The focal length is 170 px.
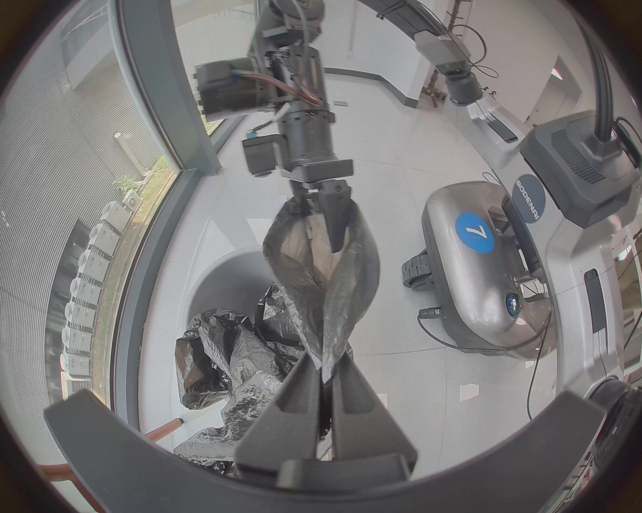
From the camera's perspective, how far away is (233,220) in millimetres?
563

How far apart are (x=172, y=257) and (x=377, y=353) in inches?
27.70

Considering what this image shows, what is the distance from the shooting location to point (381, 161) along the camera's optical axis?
768 millimetres

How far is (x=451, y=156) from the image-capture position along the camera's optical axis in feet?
2.967

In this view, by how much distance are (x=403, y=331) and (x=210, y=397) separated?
46.7 centimetres

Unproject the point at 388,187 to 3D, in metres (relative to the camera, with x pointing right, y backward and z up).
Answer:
(0.286, -0.683, 0.290)

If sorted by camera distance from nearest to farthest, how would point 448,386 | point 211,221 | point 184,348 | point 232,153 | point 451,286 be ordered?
1. point 184,348
2. point 451,286
3. point 448,386
4. point 211,221
5. point 232,153

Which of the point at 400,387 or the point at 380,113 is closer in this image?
the point at 400,387

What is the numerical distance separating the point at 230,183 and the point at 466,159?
148.9cm

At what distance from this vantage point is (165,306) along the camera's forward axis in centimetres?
41.7

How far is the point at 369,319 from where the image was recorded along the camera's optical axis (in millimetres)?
451

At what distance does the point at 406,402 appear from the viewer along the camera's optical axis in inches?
13.91

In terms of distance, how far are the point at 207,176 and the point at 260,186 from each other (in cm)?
28.3

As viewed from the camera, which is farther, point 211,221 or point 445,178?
point 445,178

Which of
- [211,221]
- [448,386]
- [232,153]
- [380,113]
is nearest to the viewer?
[448,386]

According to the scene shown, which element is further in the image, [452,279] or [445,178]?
[445,178]

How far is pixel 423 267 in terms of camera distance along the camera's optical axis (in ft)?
1.283

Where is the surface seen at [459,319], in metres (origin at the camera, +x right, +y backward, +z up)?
(0.253, -0.257, -0.114)

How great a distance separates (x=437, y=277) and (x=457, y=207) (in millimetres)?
166

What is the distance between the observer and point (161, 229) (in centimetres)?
47.0

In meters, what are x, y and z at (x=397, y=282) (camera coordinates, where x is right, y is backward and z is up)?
(0.233, -0.502, -0.079)

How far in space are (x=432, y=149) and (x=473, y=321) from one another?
113.5 centimetres

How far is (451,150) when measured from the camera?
3.100 feet
